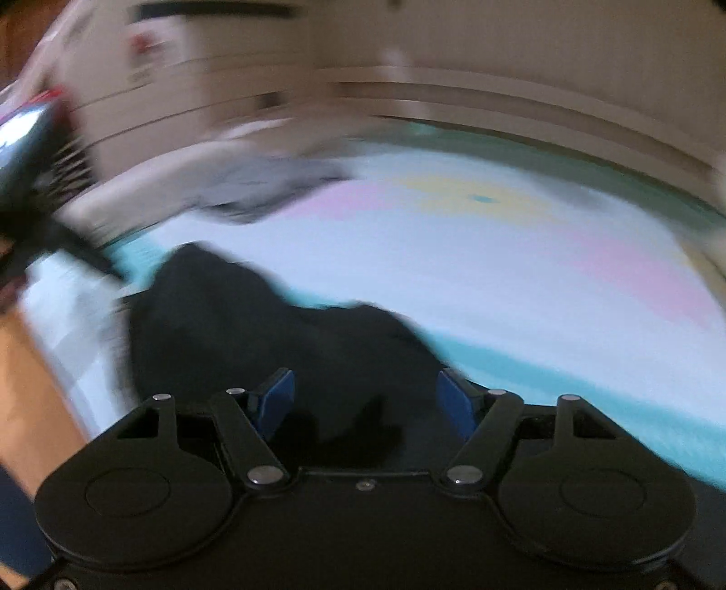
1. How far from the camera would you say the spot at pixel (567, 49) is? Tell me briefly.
Around 816 millimetres.
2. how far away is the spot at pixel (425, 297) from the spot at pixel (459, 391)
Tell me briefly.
About 309 millimetres apart.
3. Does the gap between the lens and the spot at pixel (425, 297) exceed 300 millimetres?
yes
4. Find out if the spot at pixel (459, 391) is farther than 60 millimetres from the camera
yes
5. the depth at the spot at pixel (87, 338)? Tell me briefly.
The camera is 328 millimetres from the spot at pixel (87, 338).
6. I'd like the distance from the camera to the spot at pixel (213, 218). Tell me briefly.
It's roughly 602 millimetres from the lens.
